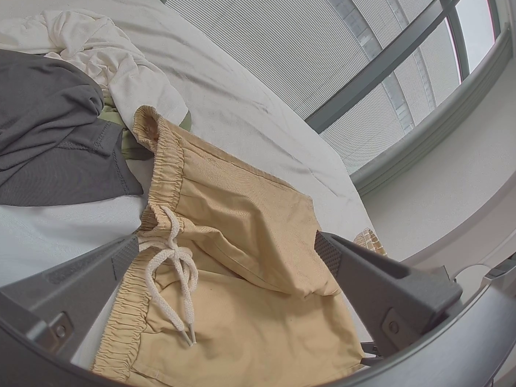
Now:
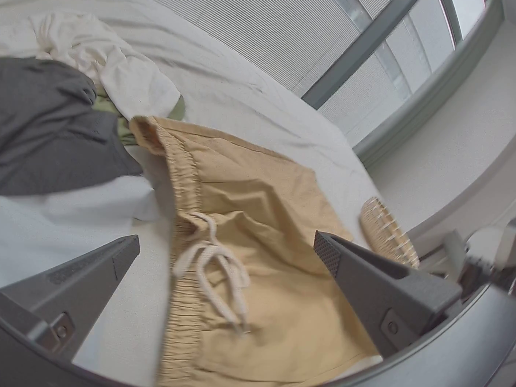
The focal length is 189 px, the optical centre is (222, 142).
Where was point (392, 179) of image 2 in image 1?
[386, 210]
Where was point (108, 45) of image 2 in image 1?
[121, 52]
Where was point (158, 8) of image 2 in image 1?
[174, 16]
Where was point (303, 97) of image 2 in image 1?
[306, 120]
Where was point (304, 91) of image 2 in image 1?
[307, 115]
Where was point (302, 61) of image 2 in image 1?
[309, 84]
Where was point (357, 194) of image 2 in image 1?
[351, 225]
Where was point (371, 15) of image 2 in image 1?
[382, 44]
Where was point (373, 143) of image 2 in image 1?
[371, 173]
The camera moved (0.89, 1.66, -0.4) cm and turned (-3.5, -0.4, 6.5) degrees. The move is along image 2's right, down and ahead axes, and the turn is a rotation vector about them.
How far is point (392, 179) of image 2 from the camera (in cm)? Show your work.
Same point in image 1: (386, 210)
Lens distortion: too large to triangulate
Estimated depth ≈ 141.4 cm
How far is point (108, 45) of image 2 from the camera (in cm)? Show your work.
Same point in image 1: (121, 52)
Lens distortion: too large to triangulate
Estimated depth ≈ 24.0 cm
